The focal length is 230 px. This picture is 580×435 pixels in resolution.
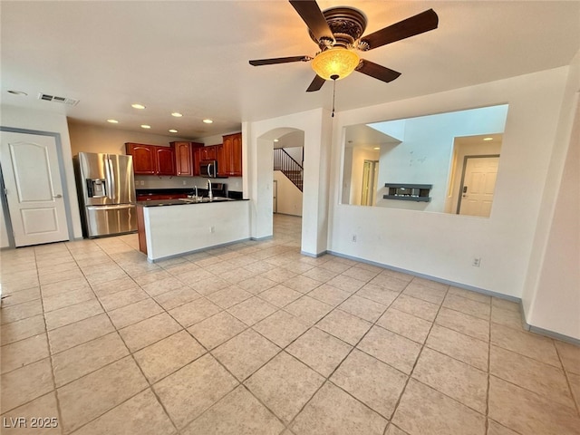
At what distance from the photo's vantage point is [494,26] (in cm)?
157

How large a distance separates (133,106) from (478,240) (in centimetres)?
525

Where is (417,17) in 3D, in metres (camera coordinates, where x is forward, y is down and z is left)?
(1.17, -1.04, -0.66)

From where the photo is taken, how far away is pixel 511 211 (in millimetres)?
2506

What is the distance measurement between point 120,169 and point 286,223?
4359 mm

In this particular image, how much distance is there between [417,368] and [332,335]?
25.7 inches

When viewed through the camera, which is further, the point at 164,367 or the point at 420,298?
the point at 420,298

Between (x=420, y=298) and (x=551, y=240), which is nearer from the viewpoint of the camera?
(x=551, y=240)

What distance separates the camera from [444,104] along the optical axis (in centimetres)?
276

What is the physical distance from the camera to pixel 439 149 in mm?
5102

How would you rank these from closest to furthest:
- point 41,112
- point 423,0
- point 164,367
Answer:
point 423,0, point 164,367, point 41,112

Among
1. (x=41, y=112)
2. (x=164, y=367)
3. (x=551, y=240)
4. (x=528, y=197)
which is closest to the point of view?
(x=164, y=367)

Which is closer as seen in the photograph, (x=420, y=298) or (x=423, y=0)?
(x=423, y=0)

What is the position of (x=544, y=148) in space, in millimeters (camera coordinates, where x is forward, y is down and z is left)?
(2295, -704, -2582)

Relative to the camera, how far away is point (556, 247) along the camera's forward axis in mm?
1928

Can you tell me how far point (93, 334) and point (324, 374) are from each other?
1.96 meters

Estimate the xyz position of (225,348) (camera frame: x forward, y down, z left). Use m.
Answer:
(1.81, 1.05, 0.52)

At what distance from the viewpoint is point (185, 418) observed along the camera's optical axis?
128 cm

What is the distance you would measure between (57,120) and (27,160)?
87cm

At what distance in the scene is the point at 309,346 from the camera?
72.6 inches

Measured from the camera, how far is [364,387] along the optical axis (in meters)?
1.49

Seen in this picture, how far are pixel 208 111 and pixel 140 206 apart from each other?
1.94 meters

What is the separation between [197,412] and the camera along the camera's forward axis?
1307mm
